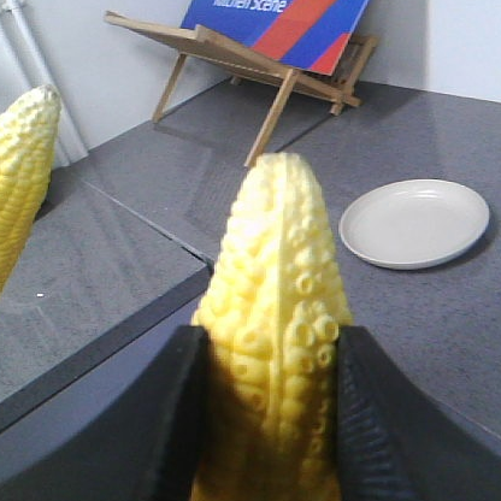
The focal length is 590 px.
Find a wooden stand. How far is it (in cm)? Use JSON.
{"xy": [205, 43], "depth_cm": 103.0}
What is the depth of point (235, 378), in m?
0.11
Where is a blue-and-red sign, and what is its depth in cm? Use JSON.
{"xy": [293, 5], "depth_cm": 112.5}
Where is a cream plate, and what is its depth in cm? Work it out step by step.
Position in the image: (411, 224)
Opposite edges: (340, 224), (487, 224)
Span in the image = 487 - 340 = 147 px
Real span ≈ 19.8 cm
Distance from the camera = focal length × real span / span in the image = 590 × 19.8 / 147 = 79.5 cm
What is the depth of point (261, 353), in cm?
10.5
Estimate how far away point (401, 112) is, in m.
1.17
